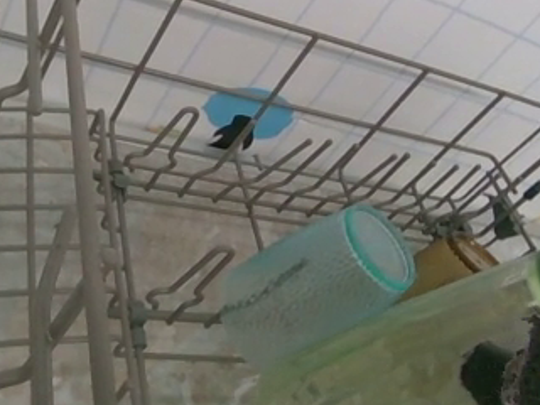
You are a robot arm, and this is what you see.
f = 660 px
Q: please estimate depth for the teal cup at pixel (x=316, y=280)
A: 370 millimeters
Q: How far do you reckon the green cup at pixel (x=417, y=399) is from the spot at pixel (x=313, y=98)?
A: 399 millimeters
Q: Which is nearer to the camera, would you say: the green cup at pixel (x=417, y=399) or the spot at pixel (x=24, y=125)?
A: the green cup at pixel (x=417, y=399)
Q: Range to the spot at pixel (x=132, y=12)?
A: 494 millimeters
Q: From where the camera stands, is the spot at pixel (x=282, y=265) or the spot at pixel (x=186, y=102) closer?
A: the spot at pixel (x=282, y=265)
